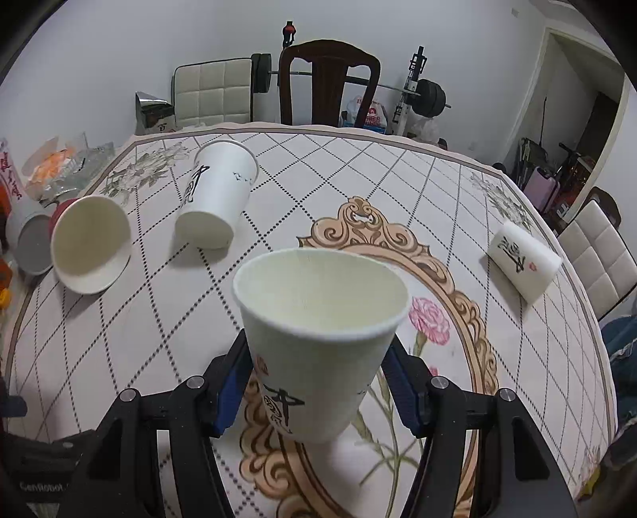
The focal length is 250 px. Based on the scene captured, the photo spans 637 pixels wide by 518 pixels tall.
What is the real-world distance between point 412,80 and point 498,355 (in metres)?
2.019

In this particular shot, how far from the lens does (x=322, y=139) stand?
373 millimetres

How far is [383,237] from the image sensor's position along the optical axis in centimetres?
24.1

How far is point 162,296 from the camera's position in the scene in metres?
0.172

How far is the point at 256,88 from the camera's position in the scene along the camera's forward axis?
1.303m

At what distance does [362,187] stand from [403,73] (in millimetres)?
2056

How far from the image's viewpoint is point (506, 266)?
0.218m

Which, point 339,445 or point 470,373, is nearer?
point 339,445

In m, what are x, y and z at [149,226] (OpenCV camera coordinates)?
(-0.179, -0.046, 0.215)

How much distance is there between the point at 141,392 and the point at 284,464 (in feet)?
0.355

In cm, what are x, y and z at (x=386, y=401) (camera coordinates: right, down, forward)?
(4.7, 8.9, 14.6)

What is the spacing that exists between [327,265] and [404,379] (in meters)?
0.069

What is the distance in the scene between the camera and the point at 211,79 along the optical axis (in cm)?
78.4

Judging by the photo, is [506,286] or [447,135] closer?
[506,286]

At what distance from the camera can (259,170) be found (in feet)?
0.944

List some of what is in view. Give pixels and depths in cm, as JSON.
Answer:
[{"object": "white paper cup", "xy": [319, 342], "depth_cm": 6.6}]

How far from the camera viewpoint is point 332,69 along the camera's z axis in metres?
0.737

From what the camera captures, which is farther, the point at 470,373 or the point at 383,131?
the point at 383,131
